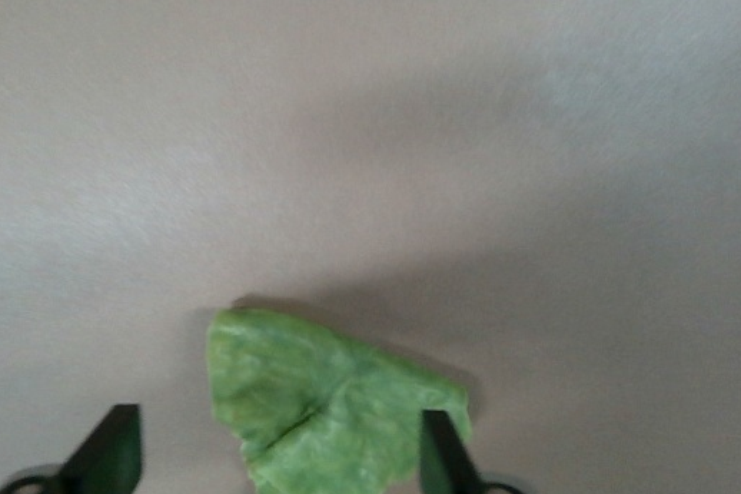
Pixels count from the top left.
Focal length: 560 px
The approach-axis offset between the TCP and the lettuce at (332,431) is 54 mm.
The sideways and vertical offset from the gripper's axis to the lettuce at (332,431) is 17 mm right and 21 mm down.
